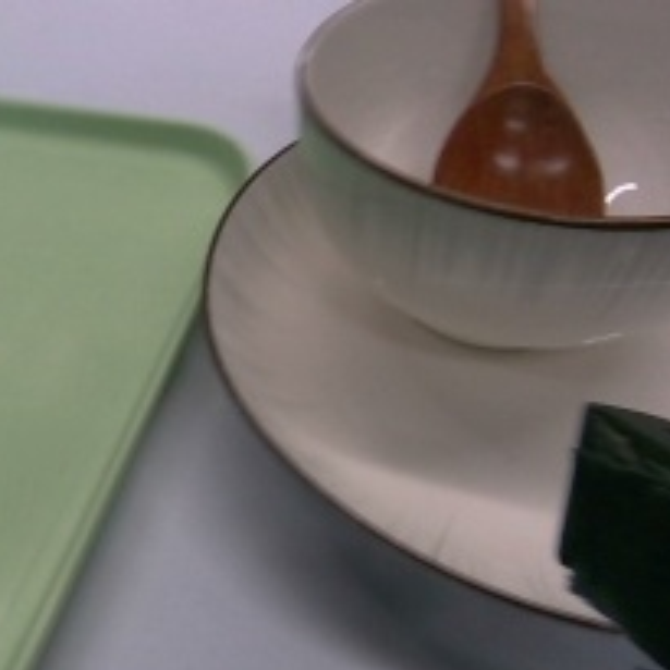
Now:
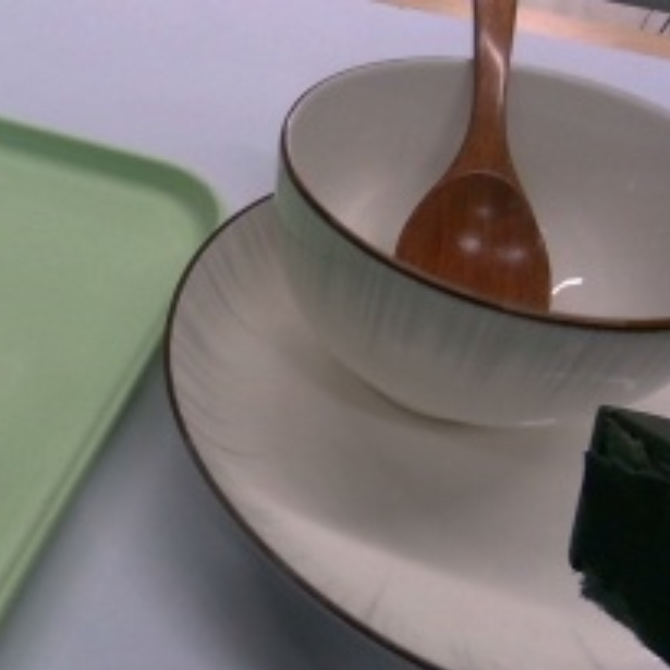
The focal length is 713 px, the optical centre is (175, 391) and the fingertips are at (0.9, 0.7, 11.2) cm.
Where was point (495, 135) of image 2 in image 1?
[527, 44]
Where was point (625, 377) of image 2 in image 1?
out of view
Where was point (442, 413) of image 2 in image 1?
[497, 341]
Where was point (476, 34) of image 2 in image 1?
out of view
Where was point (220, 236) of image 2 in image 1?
[250, 189]
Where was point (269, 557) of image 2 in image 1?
[330, 504]
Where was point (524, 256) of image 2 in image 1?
[570, 165]
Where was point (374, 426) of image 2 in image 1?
[426, 362]
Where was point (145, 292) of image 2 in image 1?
[180, 255]
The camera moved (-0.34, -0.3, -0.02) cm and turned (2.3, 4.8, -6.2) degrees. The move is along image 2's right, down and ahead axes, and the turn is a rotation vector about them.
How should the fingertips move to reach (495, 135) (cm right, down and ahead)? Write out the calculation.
Same point in image 1: (527, 44)
Lens distortion: small, but there's too little parallax to triangulate reliably
Estimated depth ≈ 20.1 cm
Right of the camera = (x − centre x) × depth ÷ focal length = (495 − 175) × 20.1 ÷ 713 = 9.0 cm
Down from the camera = (y − centre y) × depth ÷ focal length = (135 − 391) × 20.1 ÷ 713 = -7.2 cm
Offset = (right, down, depth) − fingertips = (9.0, -7.2, 20.1) − (0.9, 0.7, 11.2) = (8.1, -7.9, 8.9) cm
Is that point where the fingertips would close? no
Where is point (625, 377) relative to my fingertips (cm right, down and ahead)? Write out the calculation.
Same point in image 1: out of view, so can't triangulate
Estimated depth ≈ 14.2 cm
Right of the camera = (x − centre x) × depth ÷ focal length = (625 − 175) × 14.2 ÷ 713 = 9.0 cm
Down from the camera = (y − centre y) × depth ÷ focal length = (377 − 391) × 14.2 ÷ 713 = -0.3 cm
Offset = (right, down, depth) − fingertips = (9.0, -0.3, 14.2) − (0.9, 0.7, 11.2) = (8.1, -1.0, 3.0) cm
Is that point where the fingertips would close? no
